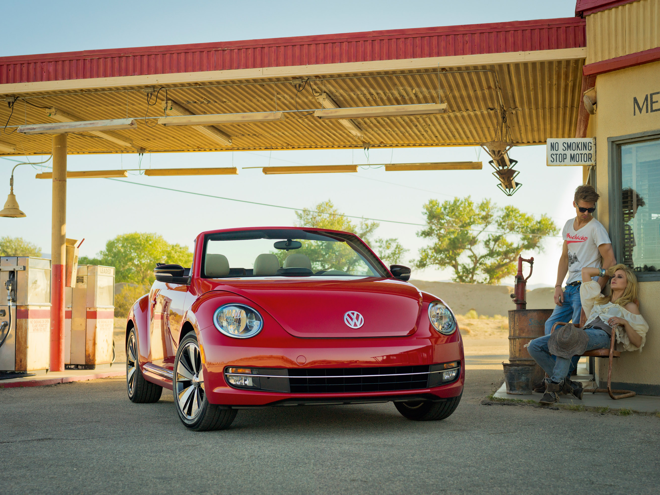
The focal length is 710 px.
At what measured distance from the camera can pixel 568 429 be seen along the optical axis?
17.5ft

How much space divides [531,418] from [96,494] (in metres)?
3.67

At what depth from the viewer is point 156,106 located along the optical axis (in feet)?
38.8

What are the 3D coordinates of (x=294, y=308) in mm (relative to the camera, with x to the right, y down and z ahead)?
(-250, 429, 4961)

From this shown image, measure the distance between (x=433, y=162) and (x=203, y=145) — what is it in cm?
488

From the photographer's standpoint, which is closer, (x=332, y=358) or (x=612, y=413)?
(x=332, y=358)

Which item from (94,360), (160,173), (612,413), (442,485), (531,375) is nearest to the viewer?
(442,485)

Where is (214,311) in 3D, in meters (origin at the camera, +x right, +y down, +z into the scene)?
(-0.82, 0.45, 5.01)

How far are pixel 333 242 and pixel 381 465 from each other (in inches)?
118

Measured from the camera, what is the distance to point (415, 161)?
14502mm

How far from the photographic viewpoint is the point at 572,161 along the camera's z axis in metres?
8.21

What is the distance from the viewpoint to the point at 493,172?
46.8ft

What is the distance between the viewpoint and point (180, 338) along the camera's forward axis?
5616mm

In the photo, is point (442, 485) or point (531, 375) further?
point (531, 375)

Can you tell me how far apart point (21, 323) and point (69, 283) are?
1499 mm

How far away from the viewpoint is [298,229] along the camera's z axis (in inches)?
258

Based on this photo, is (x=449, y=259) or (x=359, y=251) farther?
(x=449, y=259)

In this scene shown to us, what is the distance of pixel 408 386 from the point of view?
5006mm

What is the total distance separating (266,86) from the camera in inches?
420

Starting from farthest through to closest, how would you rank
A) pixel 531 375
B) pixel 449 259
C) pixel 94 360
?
1. pixel 449 259
2. pixel 94 360
3. pixel 531 375

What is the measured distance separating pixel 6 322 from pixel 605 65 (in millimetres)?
8843

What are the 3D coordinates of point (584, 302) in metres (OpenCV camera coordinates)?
(2.60, 0.56, 7.31)

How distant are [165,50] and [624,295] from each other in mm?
6852
